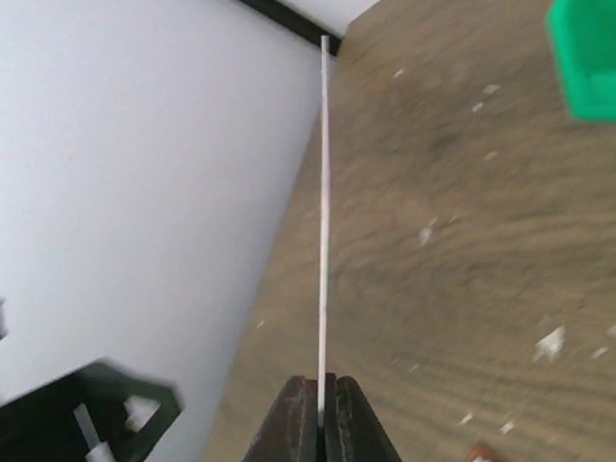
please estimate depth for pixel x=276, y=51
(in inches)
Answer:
~33.2 in.
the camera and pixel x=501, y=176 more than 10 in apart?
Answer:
Yes.
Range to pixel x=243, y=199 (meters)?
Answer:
~0.810 m.
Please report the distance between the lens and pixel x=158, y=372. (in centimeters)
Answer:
~74.8 cm.
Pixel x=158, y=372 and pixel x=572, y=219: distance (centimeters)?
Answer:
~61.3 cm.
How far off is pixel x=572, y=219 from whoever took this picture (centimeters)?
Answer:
~32.4 cm.
